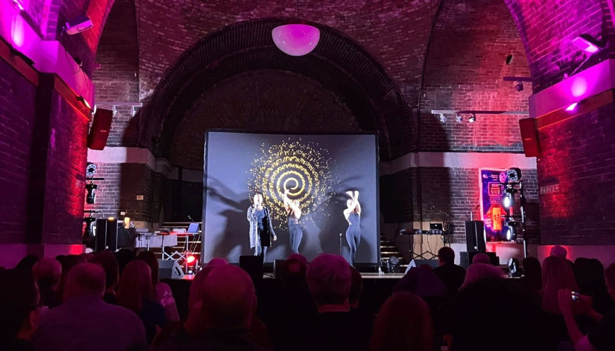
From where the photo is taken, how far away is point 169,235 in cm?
1308

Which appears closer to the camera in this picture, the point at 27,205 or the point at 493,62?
the point at 27,205

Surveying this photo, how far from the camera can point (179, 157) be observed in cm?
1712

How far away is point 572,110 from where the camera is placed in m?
7.93

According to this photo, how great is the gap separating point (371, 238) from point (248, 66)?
755cm

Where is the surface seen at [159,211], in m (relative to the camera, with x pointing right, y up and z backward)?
(-4.85, -1.17, -15.96)

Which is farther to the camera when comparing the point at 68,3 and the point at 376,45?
the point at 376,45

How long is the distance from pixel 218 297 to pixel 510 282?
4.13 ft

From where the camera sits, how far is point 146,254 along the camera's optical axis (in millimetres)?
4312

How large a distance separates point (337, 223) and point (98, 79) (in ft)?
25.6

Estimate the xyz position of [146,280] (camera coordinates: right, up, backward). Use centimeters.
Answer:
(-107, -70, -322)

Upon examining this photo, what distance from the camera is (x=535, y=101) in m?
8.86

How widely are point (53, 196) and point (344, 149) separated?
333 inches

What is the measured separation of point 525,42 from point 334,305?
839 centimetres

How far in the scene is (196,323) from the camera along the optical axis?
1.99 metres

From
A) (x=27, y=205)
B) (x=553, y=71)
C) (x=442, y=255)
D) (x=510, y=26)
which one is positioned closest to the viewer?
(x=442, y=255)

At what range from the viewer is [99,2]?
27.8 ft

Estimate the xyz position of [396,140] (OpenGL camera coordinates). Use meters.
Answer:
(2.78, 1.09, -15.30)

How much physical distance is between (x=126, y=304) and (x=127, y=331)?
0.84m

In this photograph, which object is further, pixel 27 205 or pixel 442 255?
pixel 27 205

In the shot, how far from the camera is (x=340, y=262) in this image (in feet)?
7.88

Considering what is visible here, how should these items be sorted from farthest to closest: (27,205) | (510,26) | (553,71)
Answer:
1. (510,26)
2. (553,71)
3. (27,205)

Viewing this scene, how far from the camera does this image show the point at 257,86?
57.5ft
